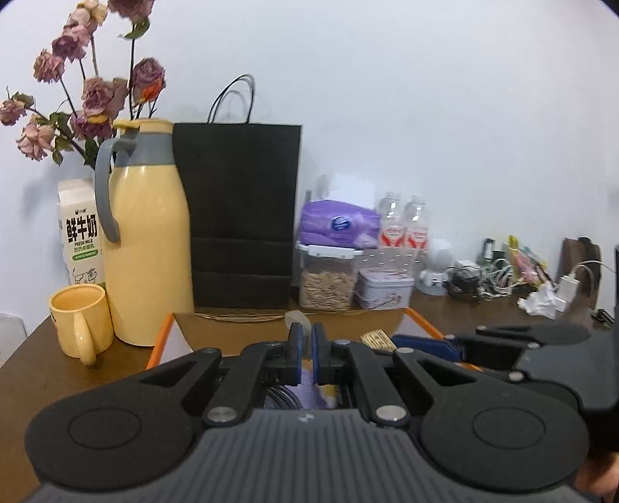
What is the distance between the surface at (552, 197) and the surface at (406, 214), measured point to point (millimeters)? ~650 millimeters
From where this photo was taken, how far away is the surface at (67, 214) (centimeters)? ~34.5 centimeters
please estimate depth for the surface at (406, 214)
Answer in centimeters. ~63.3 centimeters
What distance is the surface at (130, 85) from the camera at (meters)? ~0.314 meters
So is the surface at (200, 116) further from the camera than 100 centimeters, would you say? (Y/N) N
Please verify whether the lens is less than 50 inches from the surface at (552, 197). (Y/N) Y
